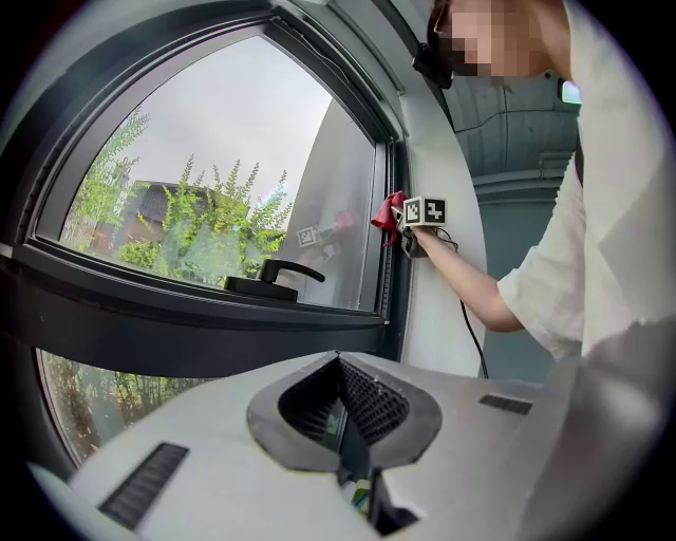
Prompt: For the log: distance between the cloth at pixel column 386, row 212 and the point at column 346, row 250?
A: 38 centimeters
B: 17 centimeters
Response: B

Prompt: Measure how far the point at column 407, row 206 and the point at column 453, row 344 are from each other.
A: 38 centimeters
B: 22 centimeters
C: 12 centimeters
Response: A

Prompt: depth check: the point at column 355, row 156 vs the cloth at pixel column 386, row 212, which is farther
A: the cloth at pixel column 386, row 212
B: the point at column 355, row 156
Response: B

